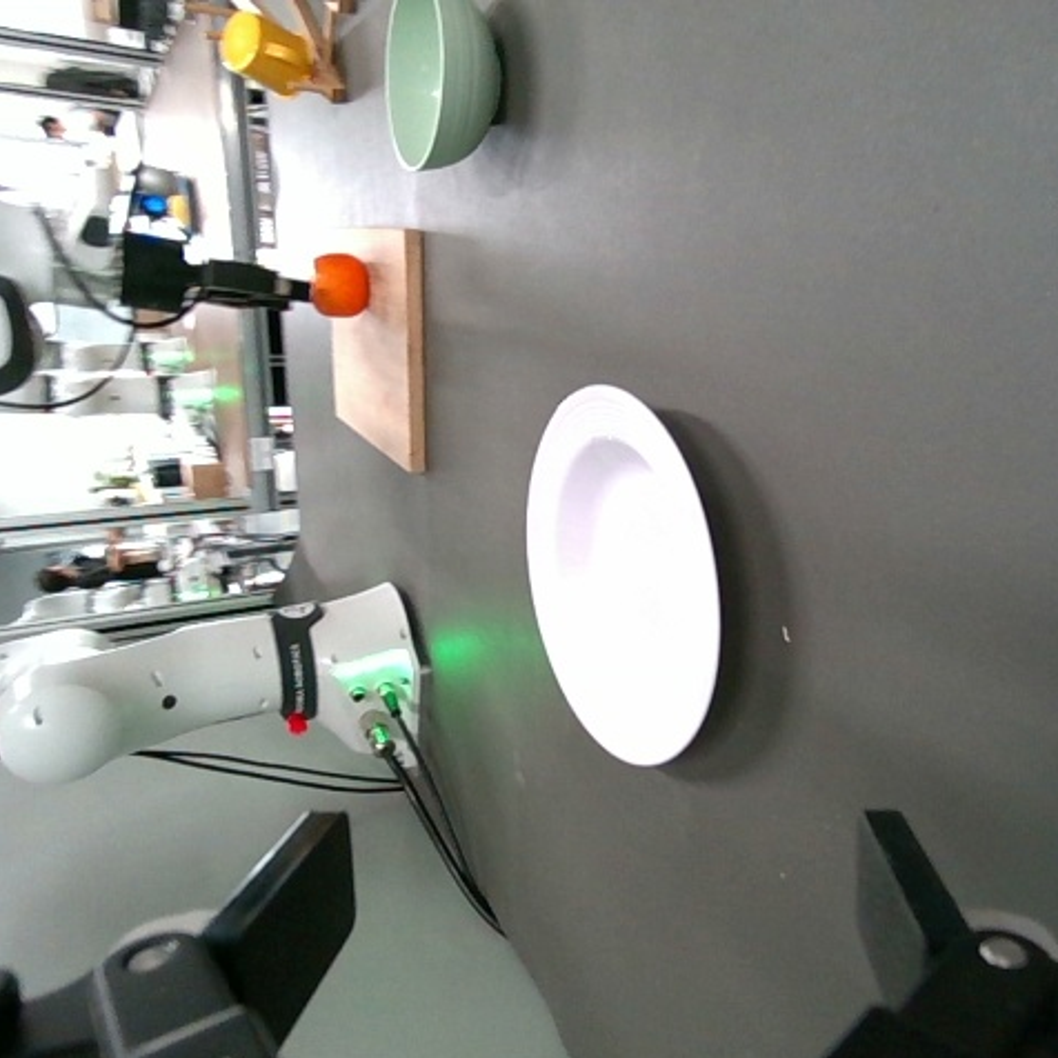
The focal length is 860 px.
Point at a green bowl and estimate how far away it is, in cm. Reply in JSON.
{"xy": [443, 65], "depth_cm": 57.9}
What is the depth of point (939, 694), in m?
0.345
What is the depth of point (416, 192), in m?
0.807
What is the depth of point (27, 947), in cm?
81.5
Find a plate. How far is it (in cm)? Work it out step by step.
Pixel: (621, 543)
Opposite edges: (595, 385), (650, 766)
Span in pixels = √((650 - 595)² + (766 - 385)²) = 385 px
Actual span ≈ 21.6 cm
Distance = focal length · actual span / span in pixels = 860 · 21.6 / 385 = 48.2 cm
